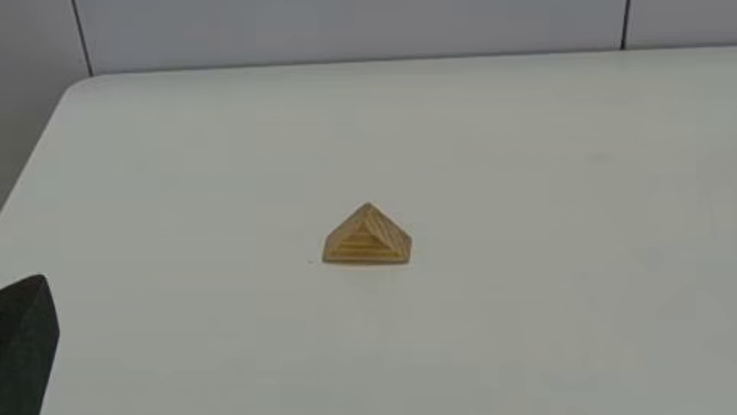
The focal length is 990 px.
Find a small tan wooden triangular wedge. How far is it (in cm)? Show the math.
Position in the image: (363, 243)
Endpoints: (330, 234), (406, 234)
Size in pixels = 406 - 330 = 76 px
Real size ≈ 4.2 cm
Distance from the camera = focal length * real size / size in pixels = 990 * 4.2 / 76 = 54.7 cm
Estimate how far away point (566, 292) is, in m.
0.515
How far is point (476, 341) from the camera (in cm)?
48.8
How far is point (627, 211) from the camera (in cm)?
56.8
